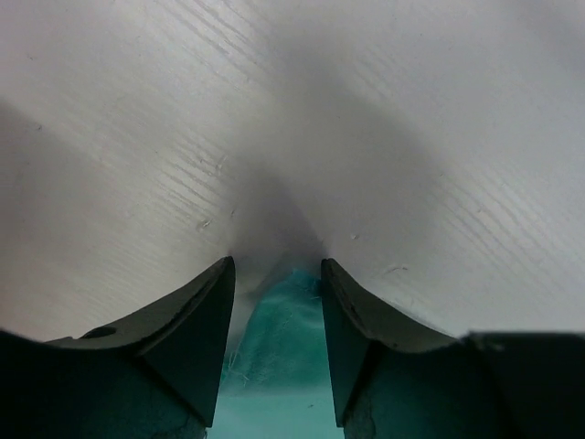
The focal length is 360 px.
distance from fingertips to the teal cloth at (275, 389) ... 7 centimeters.
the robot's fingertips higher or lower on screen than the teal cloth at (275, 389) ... Higher.
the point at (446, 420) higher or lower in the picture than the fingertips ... Lower.
